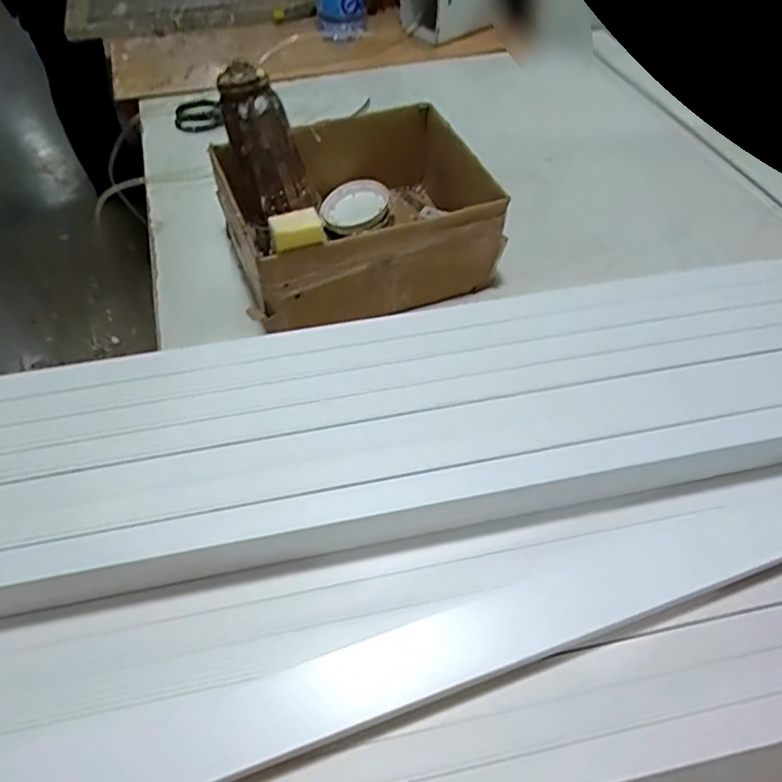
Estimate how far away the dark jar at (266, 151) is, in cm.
62.7
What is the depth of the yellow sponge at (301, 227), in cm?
61.8
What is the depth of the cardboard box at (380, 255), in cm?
74.0
